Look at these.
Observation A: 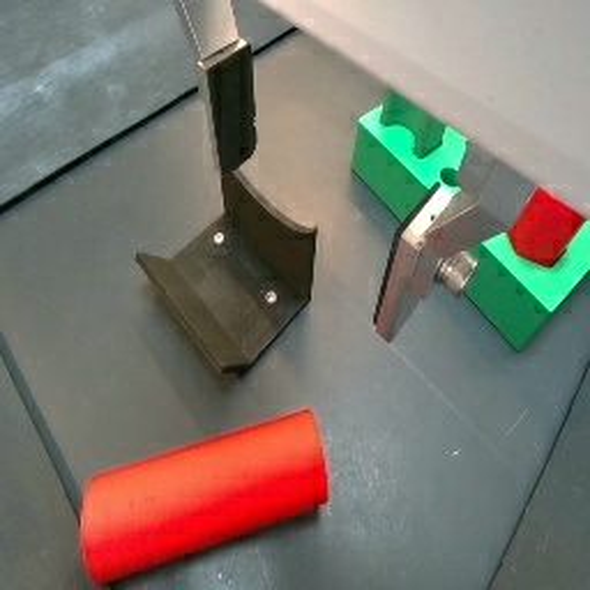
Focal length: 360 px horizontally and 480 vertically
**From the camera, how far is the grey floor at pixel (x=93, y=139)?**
Around 42.3 centimetres.

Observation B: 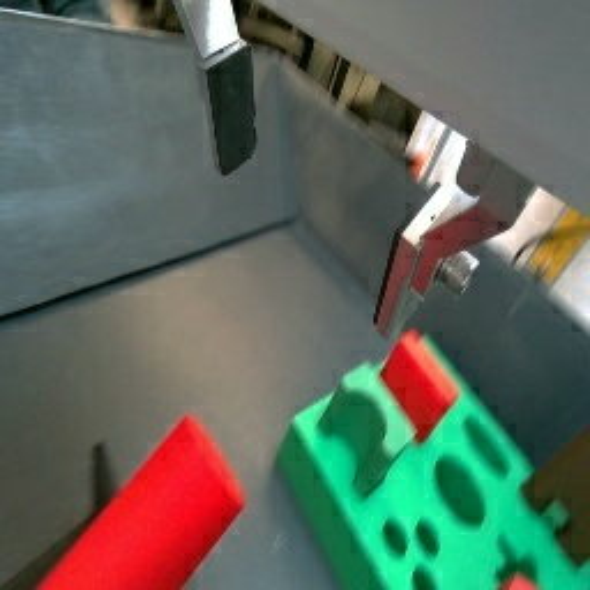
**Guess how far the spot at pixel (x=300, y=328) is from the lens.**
Around 46.4 centimetres.

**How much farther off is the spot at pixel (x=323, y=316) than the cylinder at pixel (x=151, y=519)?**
Around 32.5 centimetres.

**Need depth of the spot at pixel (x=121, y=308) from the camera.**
Around 38.1 centimetres.

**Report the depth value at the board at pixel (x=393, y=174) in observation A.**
Around 37.4 centimetres.

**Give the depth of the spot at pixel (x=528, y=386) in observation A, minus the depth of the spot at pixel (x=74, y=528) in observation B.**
5.8 centimetres.

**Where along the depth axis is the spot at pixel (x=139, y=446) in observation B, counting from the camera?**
Around 30.5 centimetres.

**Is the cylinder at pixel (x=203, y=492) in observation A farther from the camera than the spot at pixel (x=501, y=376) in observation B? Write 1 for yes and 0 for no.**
0

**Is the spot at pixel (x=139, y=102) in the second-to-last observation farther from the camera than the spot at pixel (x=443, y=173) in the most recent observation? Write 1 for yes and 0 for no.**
0

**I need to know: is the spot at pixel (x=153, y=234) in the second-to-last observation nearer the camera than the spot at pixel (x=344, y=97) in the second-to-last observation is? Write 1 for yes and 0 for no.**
1

